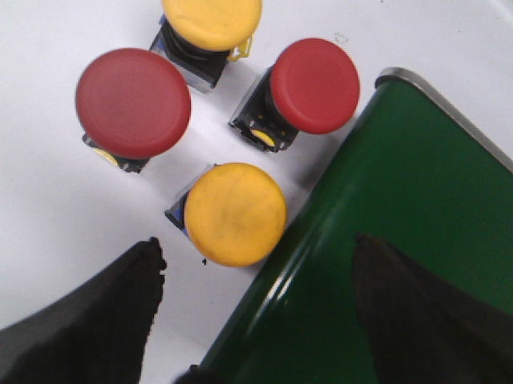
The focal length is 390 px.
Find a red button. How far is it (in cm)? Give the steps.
Location: (132, 100)
Edges: (76, 104), (190, 104)
Size in the image = 190 - 76 = 114 px
Real size: about 3.7 cm
Distance = focal length * real size / size in the image = 390 * 3.7 / 114 = 12.7 cm
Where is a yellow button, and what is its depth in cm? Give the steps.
Location: (236, 207)
Edges: (199, 178), (271, 250)
Size in the image = sqrt((271 - 199)^2 + (250 - 178)^2) = 102 px
Real size: about 3.8 cm
Distance = focal length * real size / size in the image = 390 * 3.8 / 102 = 14.5 cm
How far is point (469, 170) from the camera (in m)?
0.182
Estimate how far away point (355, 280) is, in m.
0.120
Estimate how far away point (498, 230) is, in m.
0.186
